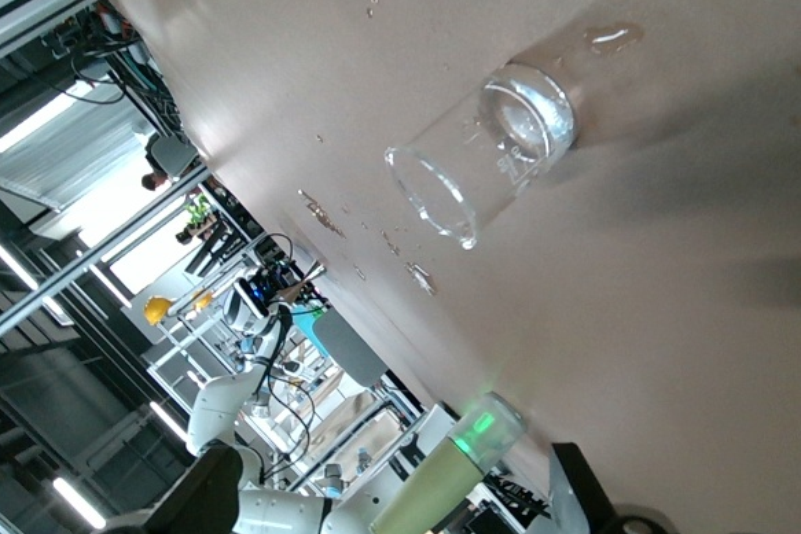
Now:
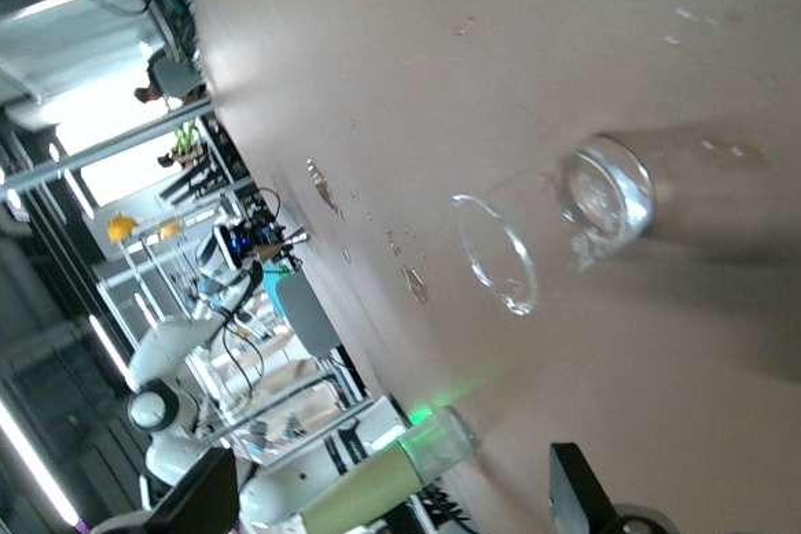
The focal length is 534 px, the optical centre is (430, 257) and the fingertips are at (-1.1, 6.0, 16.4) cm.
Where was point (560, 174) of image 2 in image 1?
[485, 112]
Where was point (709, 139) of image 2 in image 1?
[590, 29]
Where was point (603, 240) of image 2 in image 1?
[537, 161]
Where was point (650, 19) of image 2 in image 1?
out of view
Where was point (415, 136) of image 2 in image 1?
[372, 130]
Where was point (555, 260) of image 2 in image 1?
[489, 187]
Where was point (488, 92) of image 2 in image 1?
[412, 61]
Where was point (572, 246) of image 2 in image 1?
[499, 168]
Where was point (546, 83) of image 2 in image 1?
[451, 32]
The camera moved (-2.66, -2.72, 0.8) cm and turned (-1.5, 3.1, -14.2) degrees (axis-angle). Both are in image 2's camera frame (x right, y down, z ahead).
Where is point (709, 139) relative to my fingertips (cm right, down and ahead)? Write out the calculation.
In image 1: (590, 29)
Lens distortion: small
With the camera's turn undone = (590, 29) rotated by (1.5, -3.1, 14.2) degrees = (613, 59)
Parallax in x = 613 − 709 = -96 px
Pixels from centre = 613 − 430 = 183 px
Depth = (focal length × move right − pixels from centre × move ahead) ÷ parallax = (534 × (-2.66) − 183 × 0.8) ÷ (-96) = (-1420.44 − 146.4) ÷ (-96) = -1566.84 ÷ (-96) = 16.3 cm
Right of the camera ≈ 8.6 cm
Down from the camera ≈ -3.7 cm
Offset = (right, down, depth) − fingertips = (8.6, -3.7, 16.3) − (-1.1, 6.0, 16.4) = (9.7, -9.7, -0.1) cm
Is that point where the fingertips would close? no
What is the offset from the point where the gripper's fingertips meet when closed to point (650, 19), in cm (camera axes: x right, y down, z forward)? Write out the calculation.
In image 1: out of view, so can't triangulate
Depth ≈ 16.0 cm
Right of the camera = (x − centre x) × depth ÷ focal length = (650 − 430) × 16.0 ÷ 534 = 6.6 cm
Down from the camera = (y − centre y) × depth ÷ focal length = (19 − 257) × 16.0 ÷ 534 = -7.1 cm
Offset = (right, down, depth) − fingertips = (6.6, -7.1, 16.0) − (-1.1, 6.0, 16.4) = (7.7, -13.1, -0.4) cm
Is that point where the fingertips would close? no
